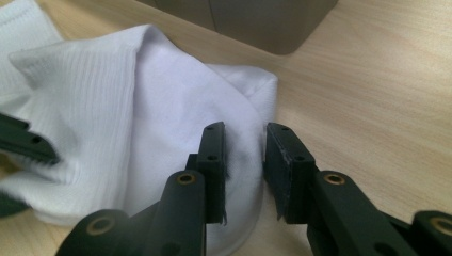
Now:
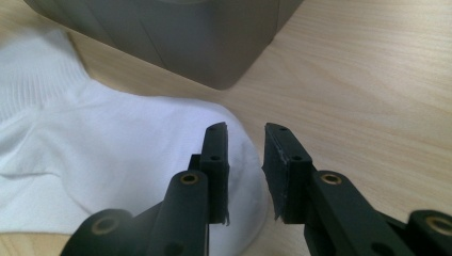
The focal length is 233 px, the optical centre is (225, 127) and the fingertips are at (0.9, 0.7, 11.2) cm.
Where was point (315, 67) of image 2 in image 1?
[391, 35]
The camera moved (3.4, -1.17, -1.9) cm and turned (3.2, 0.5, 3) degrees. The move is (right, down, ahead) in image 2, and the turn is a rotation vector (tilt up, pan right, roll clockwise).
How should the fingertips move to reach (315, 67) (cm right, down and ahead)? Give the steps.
In image 1: (391, 35)
Lens distortion: small
Without the rotation = (391, 35) rotated by (-3.2, -0.5, -3) degrees = (380, 42)
Shift in x = 380 - 315 = 65 px
Pixels from centre = 380 - 225 = 155 px
Depth = (focal length · move right - pixels from centre · move ahead) / shift = (233 · 3.4 - 155 · (-1.9)) / 65 = (792.2 - (-294.5)) / 65 = 1086.7 / 65 = 16.7 cm
Right of the camera = (x - centre x) · depth / focal length = (315 - 225) · 16.7 / 233 = 6.5 cm
Down from the camera = (y - centre y) · depth / focal length = (67 - 127) · 16.7 / 233 = -4.3 cm
Offset = (right, down, depth) - fingertips = (6.5, -4.3, 16.7) - (0.9, 0.7, 11.2) = (5.6, -5.0, 5.5) cm
Is that point where the fingertips would close? no
